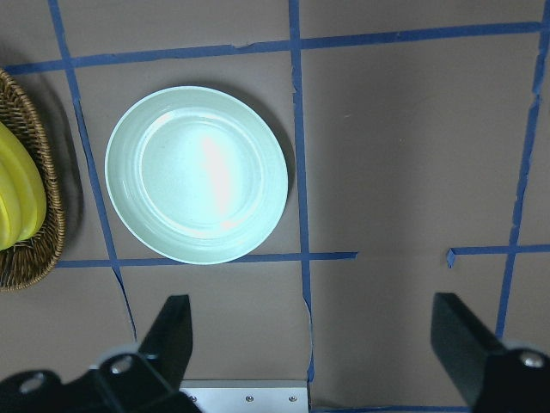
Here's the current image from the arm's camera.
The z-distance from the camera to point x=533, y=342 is 51cm.
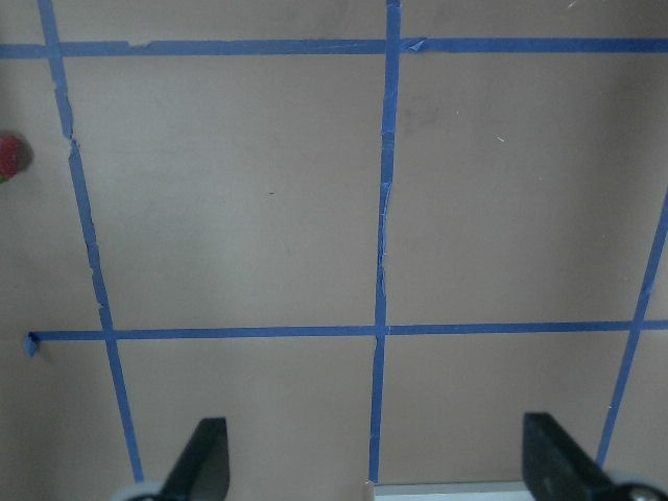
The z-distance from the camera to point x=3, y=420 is 47cm.
